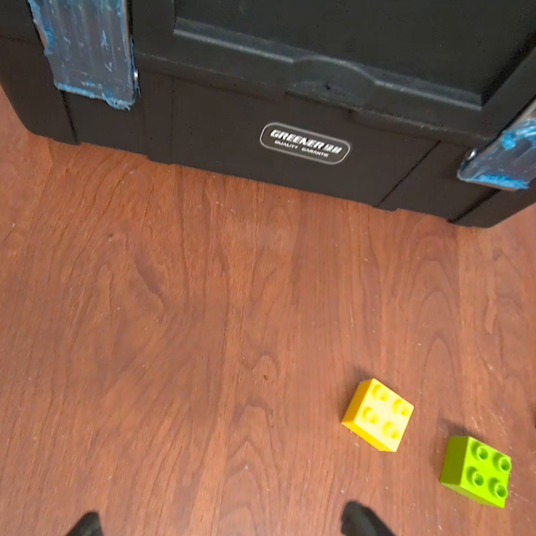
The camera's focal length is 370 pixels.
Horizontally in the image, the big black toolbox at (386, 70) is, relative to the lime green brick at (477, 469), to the left.
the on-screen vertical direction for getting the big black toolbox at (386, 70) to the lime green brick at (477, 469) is down
